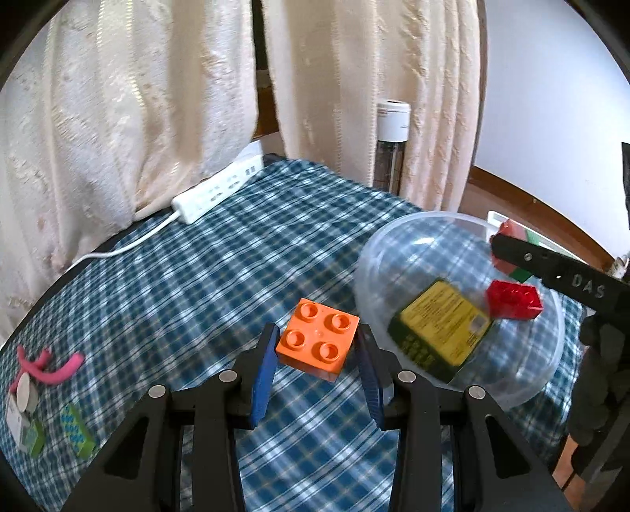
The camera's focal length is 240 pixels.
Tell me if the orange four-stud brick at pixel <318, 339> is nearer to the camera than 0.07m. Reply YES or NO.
NO
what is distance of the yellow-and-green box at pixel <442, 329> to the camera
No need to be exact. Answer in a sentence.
It's roughly 0.15m from the lens.
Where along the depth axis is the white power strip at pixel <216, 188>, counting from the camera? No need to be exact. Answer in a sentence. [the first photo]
The depth is 0.36m.
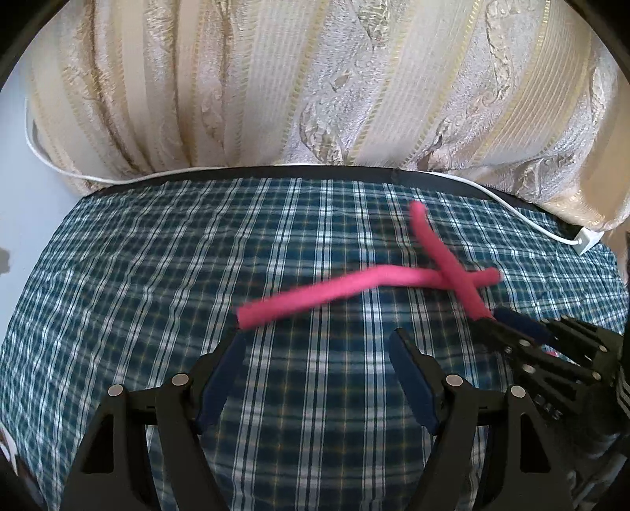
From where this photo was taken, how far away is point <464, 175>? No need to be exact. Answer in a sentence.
Point <464, 175> sits about 0.30m away.
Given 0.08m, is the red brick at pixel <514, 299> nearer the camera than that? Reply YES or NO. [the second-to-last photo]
NO
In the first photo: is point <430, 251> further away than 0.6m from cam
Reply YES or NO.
NO
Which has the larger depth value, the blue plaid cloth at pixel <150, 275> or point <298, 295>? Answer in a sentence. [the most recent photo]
That would be the blue plaid cloth at pixel <150, 275>.
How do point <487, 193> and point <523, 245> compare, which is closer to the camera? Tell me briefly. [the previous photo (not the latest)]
Point <523, 245>, it seems.
